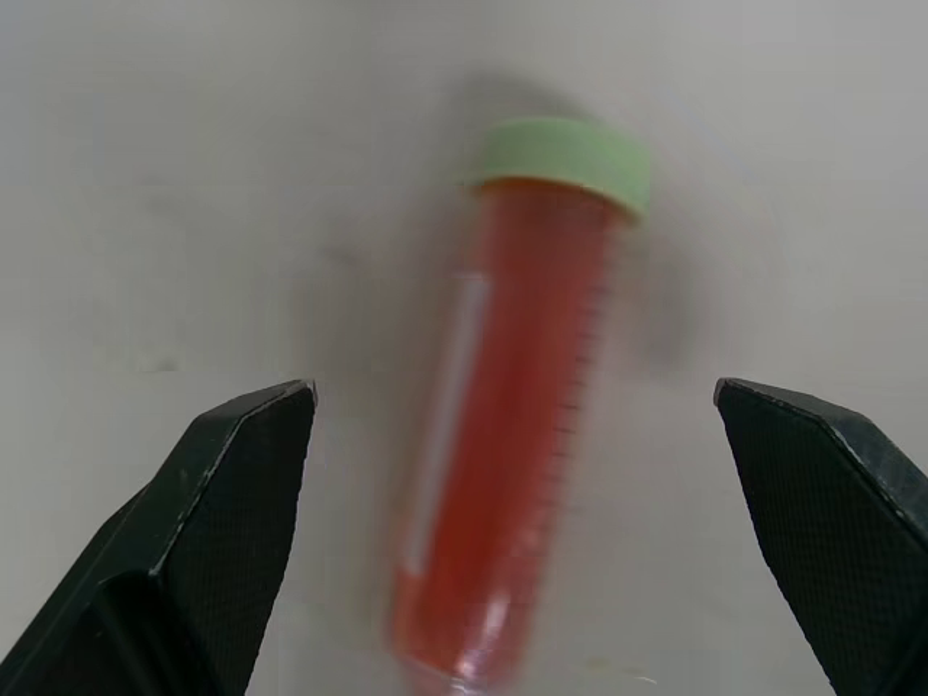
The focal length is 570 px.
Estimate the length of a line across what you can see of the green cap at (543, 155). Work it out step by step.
Real span ≈ 3.4 cm
Edge pixels: (484, 144), (649, 177)
Span in pixels = √((649 - 484)² + (177 - 144)²) = 168 px
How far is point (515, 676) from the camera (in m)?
0.12
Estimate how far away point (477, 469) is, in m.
0.11
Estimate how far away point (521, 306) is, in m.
0.11
